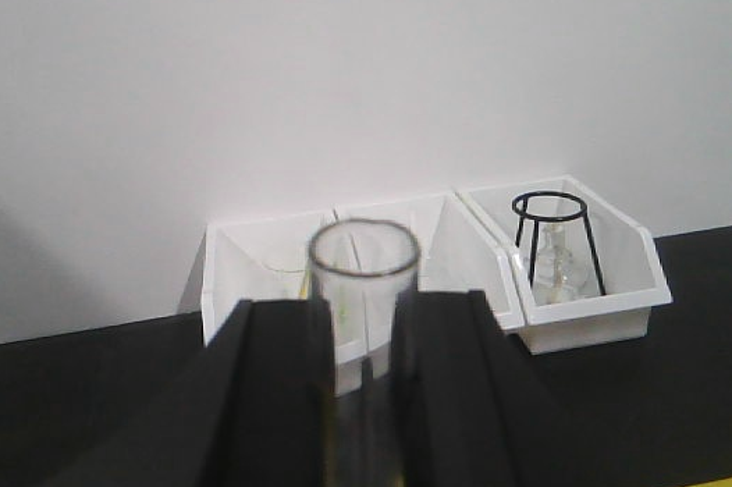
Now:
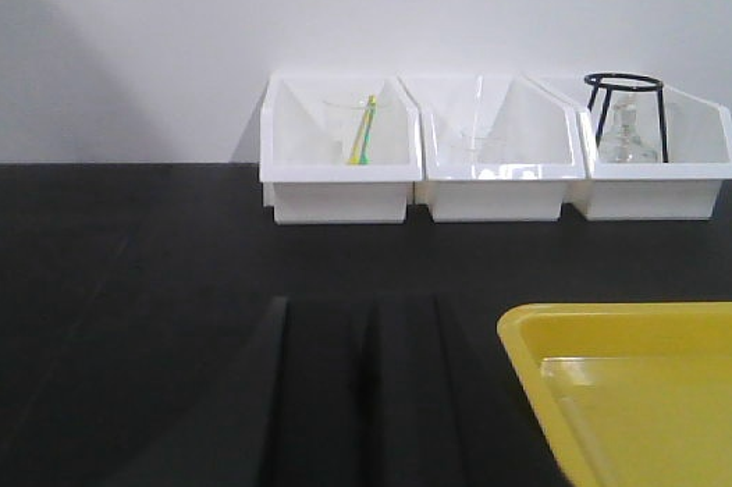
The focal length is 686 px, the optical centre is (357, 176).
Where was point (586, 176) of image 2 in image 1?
[525, 322]
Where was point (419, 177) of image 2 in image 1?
[365, 350]
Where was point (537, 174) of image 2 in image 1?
hidden
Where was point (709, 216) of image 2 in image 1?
[644, 334]
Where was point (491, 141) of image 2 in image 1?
[432, 259]
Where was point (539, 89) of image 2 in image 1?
[471, 217]
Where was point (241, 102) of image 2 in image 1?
[180, 255]
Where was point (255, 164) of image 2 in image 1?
[199, 317]
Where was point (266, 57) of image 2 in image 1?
[200, 210]
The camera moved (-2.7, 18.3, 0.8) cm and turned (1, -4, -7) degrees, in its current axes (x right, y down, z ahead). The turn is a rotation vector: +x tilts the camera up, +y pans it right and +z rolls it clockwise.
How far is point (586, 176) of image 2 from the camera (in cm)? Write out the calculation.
Match in image 1: (525, 322)
Lens distortion: small
Without the rotation = (525, 322) rotated by (-1, 4, 7) degrees = (557, 360)
Parallax in y = 360 - 176 = 184 px
Pixels from centre = 360 - 176 = 184 px
Depth = (focal length * move down - pixels from centre * move ahead) / parallax = (686 * 18.3 - 184 * 0.8) / 184 = (12553.8 - 147.2) / 184 = 12406.6 / 184 = 67.4 cm
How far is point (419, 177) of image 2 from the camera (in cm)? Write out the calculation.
Match in image 1: (365, 350)
Lens distortion: small
Without the rotation = (365, 350) rotated by (-1, 4, 7) degrees = (391, 366)
Parallax in y = 366 - 177 = 189 px
Pixels from centre = 366 - 176 = 190 px
Depth = (focal length * move down - pixels from centre * move ahead) / parallax = (686 * 18.3 - 190 * 0.8) / 189 = (12553.8 - 152) / 189 = 12401.8 / 189 = 65.6 cm
